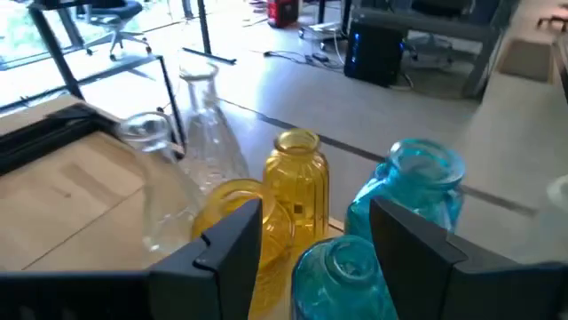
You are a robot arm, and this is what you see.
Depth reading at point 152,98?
Approximately 2.34 m
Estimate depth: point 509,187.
Approximately 1.63 m
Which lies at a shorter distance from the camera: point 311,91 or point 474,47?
Point 311,91
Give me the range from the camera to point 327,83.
Approximately 2.65 m
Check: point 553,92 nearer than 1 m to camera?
No
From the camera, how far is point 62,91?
Approximately 2.28 m
